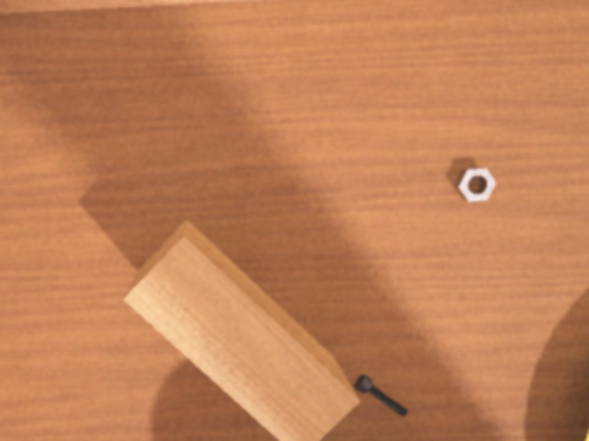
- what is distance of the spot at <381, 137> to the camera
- about 10.1 in
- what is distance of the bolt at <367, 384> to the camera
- about 10.3 in
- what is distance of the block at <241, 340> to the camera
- about 8.3 in
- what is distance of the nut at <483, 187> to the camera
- about 10.3 in
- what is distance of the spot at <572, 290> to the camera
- about 10.9 in
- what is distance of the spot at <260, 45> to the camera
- about 9.6 in
